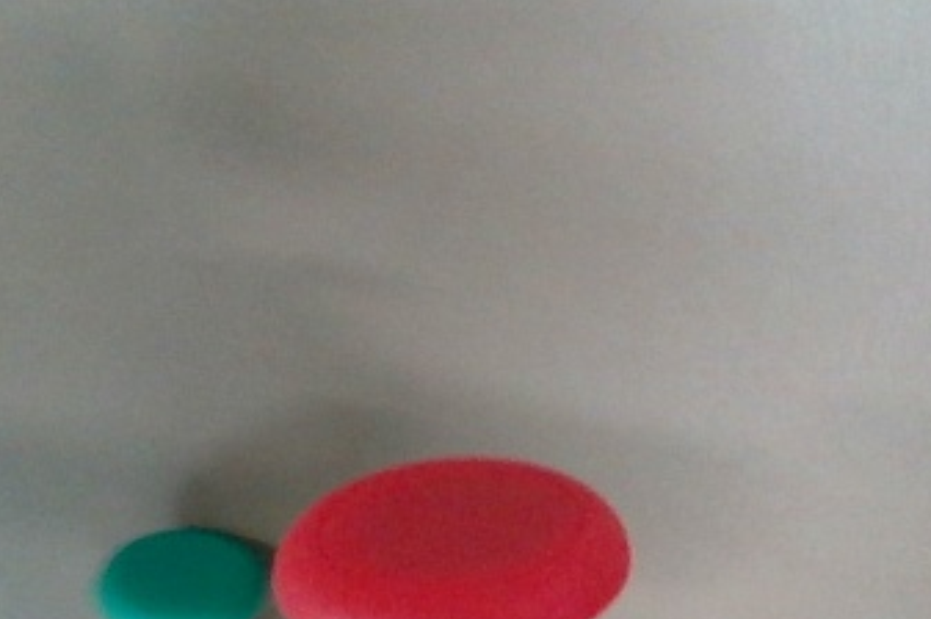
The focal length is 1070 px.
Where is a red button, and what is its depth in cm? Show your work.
Position in the image: (446, 570)
Opposite edges: (274, 572), (625, 572)
Apparent size = 625 - 274 = 351 px
True size: about 3.9 cm
Distance from the camera = focal length * true size / apparent size = 1070 * 3.9 / 351 = 11.9 cm
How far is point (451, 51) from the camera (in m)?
0.21
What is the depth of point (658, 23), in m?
0.20
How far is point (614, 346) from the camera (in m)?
0.23
